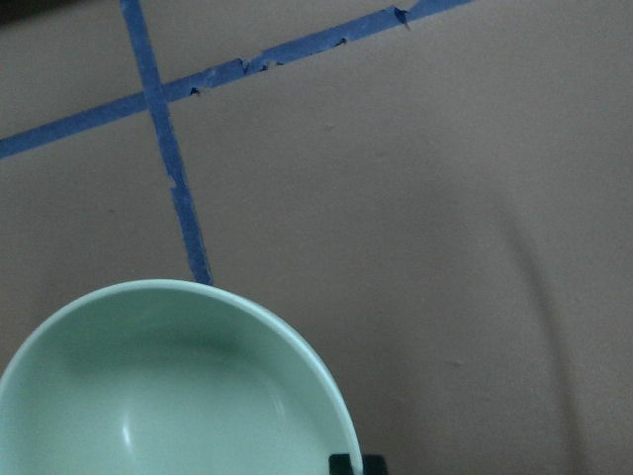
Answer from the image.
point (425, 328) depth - 21.5 centimeters
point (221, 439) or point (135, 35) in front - point (221, 439)
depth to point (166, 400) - 19.6 centimeters
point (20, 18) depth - 24.2 centimeters
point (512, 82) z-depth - 21.2 centimeters
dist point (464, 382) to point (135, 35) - 23.6 centimeters
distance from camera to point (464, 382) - 21.2 centimeters
